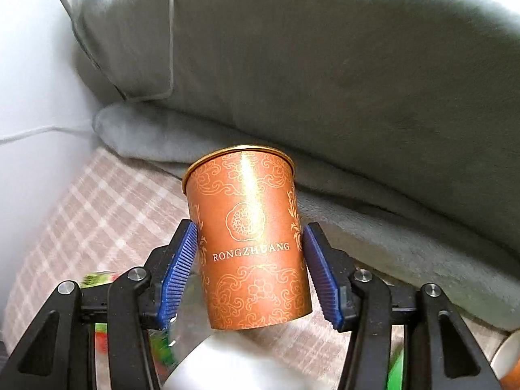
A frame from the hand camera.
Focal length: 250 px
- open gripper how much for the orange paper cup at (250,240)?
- 4.8 cm
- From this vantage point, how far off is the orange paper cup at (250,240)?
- 10.1 cm
